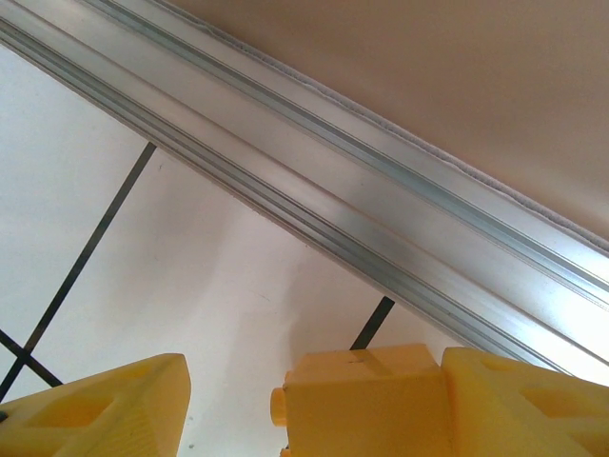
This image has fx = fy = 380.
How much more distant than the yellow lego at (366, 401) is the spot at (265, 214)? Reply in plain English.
Something like 4.1 centimeters.
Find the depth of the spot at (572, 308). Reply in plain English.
I'd say 11.2 centimeters.
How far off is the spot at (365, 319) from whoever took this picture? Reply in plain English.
It's roughly 12.0 centimeters from the lens.
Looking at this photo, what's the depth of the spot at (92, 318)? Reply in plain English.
13.7 centimeters, roughly.
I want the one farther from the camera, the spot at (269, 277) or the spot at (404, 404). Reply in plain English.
That's the spot at (269, 277).
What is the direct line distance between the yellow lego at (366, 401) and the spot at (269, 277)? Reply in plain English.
About 5.2 centimeters, straight-line.
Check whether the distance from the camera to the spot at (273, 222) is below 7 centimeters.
No.
